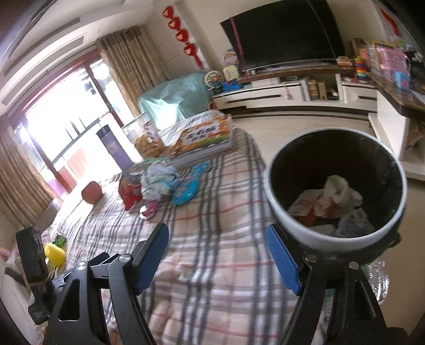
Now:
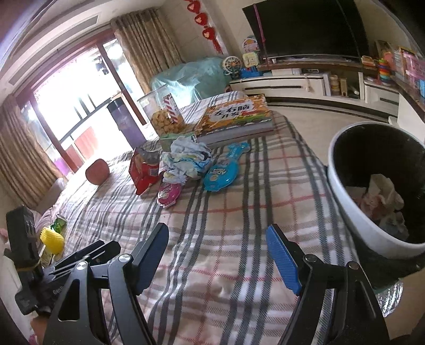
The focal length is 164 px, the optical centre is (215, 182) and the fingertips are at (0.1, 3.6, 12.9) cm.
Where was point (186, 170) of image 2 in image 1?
[159, 189]
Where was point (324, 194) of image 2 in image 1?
[257, 200]
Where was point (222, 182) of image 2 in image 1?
[184, 197]
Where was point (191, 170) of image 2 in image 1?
[163, 189]
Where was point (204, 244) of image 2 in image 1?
[172, 244]
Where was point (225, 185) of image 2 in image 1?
[187, 199]
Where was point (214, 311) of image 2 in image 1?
[176, 291]
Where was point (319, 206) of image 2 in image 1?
[252, 210]
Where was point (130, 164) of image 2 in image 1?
[119, 186]
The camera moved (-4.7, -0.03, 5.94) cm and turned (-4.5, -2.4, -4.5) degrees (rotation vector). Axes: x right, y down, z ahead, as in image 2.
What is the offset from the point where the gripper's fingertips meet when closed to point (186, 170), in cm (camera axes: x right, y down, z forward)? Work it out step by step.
Same point in image 1: (159, 189)
Lens distortion: too large to triangulate
Depth by eye ≈ 21.7 cm
Right of the camera = (x - centre x) · depth / focal length = (186 - 215) · 21.7 / 164 = -3.8 cm
Down from the camera = (y - centre y) · depth / focal length = (170 - 182) · 21.7 / 164 = -1.6 cm
Offset = (right, down, depth) - fingertips = (-3.8, -1.6, 21.7) - (0.1, 3.6, 12.9) = (-3.9, -5.2, 8.8) cm
Would closing now pinch that exact spot? no
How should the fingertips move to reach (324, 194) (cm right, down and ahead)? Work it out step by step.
Same point in image 1: (257, 200)
Lens distortion: too large to triangulate
Depth by eye ≈ 13.3 cm
Right of the camera ≈ 10.5 cm
Down from the camera ≈ 1.2 cm
Offset = (right, down, depth) - fingertips = (10.5, 1.2, 13.3) - (0.1, 3.6, 12.9) = (10.4, -2.4, 0.4) cm
Would closing now pinch that exact spot? no
